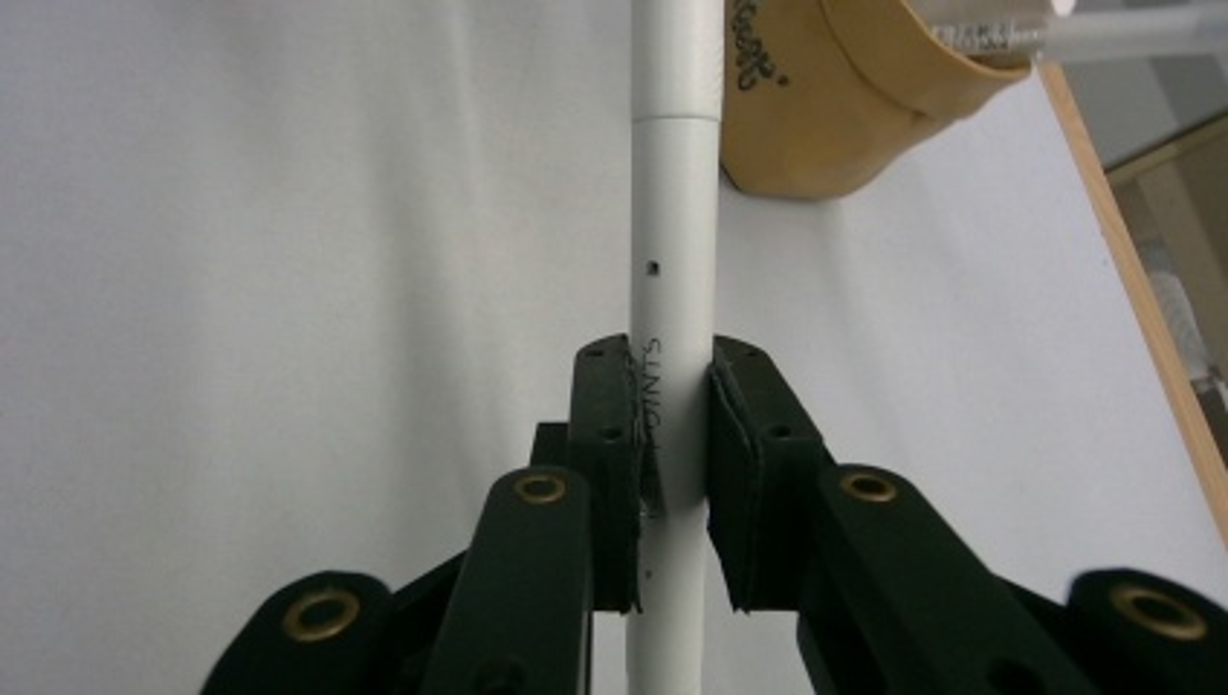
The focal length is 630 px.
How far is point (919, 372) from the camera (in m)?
0.236
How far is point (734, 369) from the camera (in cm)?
8.9
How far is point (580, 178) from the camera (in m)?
0.189
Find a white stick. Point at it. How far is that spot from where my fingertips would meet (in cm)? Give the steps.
Where the fingertips would meet: pixel (662, 383), depth ≈ 11.2 cm
White stick: pixel (679, 366), depth ≈ 8.7 cm
Forward = object depth − fingertip depth = 8.7 − 11.2 = -2.5 cm
Right of the fingertips ≈ 0.0 cm
Down from the fingertips ≈ -0.4 cm
Distance = √(forward² + right² + down²) = √((-2.5)² + 0.0² + (-0.4)²) = 2.5 cm
